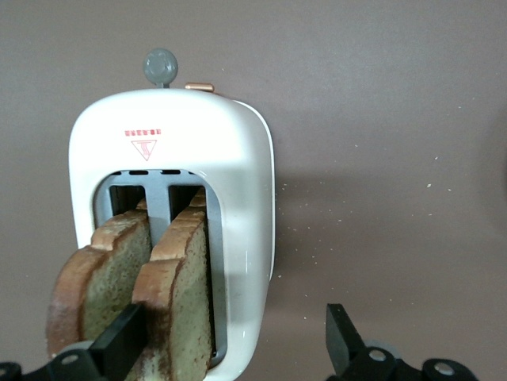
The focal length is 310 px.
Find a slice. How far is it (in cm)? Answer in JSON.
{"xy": [96, 281], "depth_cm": 15.6}
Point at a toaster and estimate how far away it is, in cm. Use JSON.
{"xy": [154, 144], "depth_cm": 19.0}
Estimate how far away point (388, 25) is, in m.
0.307
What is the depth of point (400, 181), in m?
0.337
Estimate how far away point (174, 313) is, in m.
0.155
